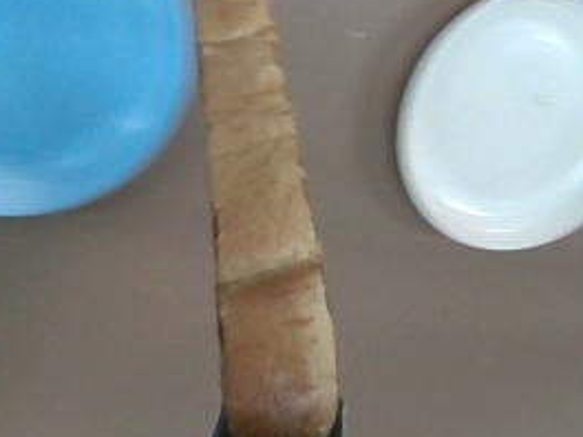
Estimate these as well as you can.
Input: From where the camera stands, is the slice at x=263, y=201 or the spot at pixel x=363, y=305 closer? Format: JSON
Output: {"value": "slice at x=263, y=201"}
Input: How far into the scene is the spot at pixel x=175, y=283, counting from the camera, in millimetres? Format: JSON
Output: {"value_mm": 598}
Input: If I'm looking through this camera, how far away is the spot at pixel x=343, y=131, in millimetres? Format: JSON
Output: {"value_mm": 584}
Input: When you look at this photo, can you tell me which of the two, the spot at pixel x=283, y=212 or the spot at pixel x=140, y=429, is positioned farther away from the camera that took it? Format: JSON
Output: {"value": "spot at pixel x=140, y=429"}
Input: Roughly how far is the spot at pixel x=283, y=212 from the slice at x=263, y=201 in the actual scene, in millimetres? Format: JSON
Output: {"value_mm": 4}
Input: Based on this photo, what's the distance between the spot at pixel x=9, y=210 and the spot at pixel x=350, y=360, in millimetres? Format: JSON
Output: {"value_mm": 282}
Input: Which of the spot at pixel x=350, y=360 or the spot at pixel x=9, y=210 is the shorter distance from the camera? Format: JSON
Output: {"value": "spot at pixel x=9, y=210"}
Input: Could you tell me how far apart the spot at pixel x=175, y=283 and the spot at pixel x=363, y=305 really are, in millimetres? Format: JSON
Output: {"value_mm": 144}
